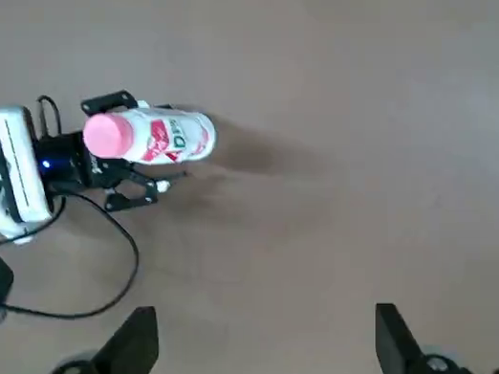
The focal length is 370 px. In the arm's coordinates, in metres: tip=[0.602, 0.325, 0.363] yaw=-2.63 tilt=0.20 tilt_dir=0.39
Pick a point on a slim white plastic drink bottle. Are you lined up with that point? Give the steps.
Slim white plastic drink bottle: at (142, 135)
Where the gripper would land: (336, 193)
Error right in the picture ≈ -0.165 m
Error up in the picture ≈ 0.078 m
Picture right, in the arm's axes = (cos(yaw), sin(yaw)) = (cos(-2.63), sin(-2.63)) = (-0.872, -0.490)
Picture up, in the arm's axes = (-sin(yaw), cos(yaw)) = (0.490, -0.872)
Move = error right × picture right + error up × picture up = -0.165 × (-0.872, -0.490) + 0.078 × (0.490, -0.872) = (0.182, 0.013) m
Target = tip + move = (0.602, 0.325) + (0.182, 0.013) = (0.784, 0.338) m
Length of the move = √(0.182² + 0.013²) = 0.182 m
Lined up (within 0.02 m)? 0.182 ≥ 0.02, so no
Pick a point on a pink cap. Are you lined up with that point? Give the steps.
Pink cap: at (107, 132)
Where the gripper would land: (336, 193)
Error right in the picture ≈ -0.186 m
Error up in the picture ≈ 0.080 m
Picture right, in the arm's axes = (cos(yaw), sin(yaw)) = (cos(-2.63), sin(-2.63)) = (-0.872, -0.490)
Picture up, in the arm's axes = (-sin(yaw), cos(yaw)) = (0.490, -0.872)
Move = error right × picture right + error up × picture up = -0.186 × (-0.872, -0.490) + 0.080 × (0.490, -0.872) = (0.201, 0.021) m
Target = tip + move = (0.602, 0.325) + (0.201, 0.021) = (0.803, 0.346) m
Length of the move = √(0.201² + 0.021²) = 0.202 m
Lined up (within 0.02 m)? 0.202 ≥ 0.02, so no
